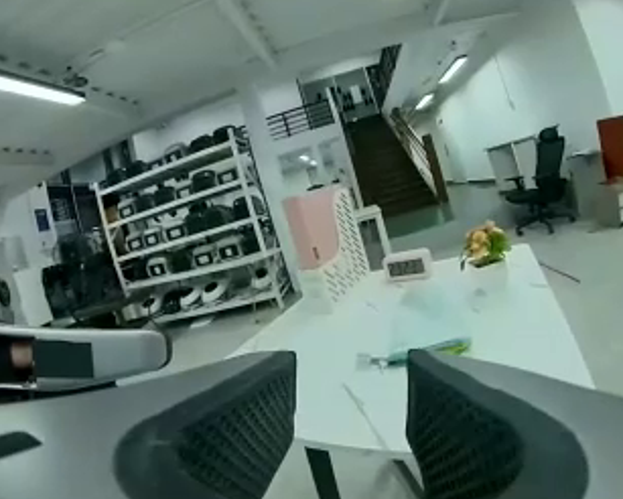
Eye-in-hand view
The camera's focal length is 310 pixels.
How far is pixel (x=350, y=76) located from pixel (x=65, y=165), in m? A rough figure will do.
Roughly 4.23 m.

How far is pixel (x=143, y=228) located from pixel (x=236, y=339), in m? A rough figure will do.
Roughly 1.93 m.

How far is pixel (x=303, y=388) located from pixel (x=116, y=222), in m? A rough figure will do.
Roughly 3.81 m.

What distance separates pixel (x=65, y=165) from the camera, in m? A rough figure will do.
3.70 m.

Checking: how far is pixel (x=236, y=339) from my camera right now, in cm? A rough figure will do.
Approximately 273 cm.

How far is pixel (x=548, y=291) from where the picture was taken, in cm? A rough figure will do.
Roughly 50 cm from the viewpoint.

